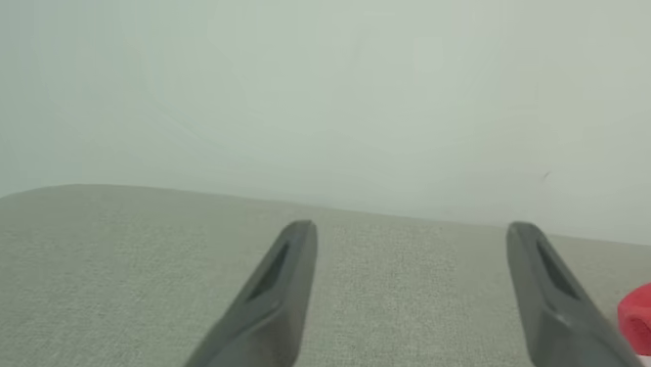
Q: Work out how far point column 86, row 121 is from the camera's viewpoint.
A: 64.4 centimeters
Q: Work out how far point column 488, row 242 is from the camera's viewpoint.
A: 41.7 centimeters
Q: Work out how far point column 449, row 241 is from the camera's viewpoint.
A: 41.2 centimeters
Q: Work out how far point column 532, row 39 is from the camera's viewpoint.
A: 54.5 centimeters
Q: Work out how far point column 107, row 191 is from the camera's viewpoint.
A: 49.8 centimeters
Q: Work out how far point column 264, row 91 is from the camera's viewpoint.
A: 60.5 centimeters
